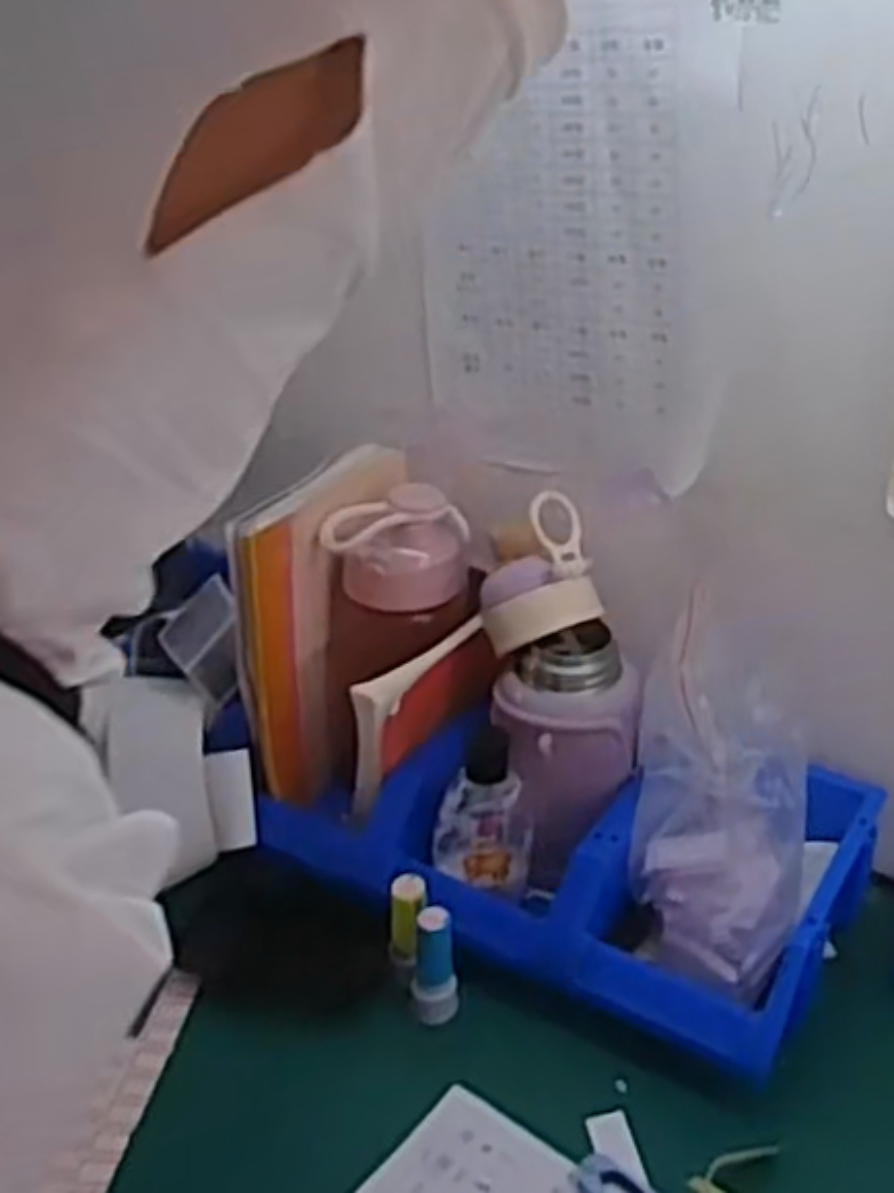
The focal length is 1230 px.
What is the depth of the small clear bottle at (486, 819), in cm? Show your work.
Edge pixels: (487, 724), (475, 888)
Physical span: about 9.1 cm
Apparent span = sqrt((487 - 475)^2 + (888 - 724)^2) = 164 px
Distance = focal length * physical span / apparent span = 1230 * 9.1 / 164 = 68.2 cm
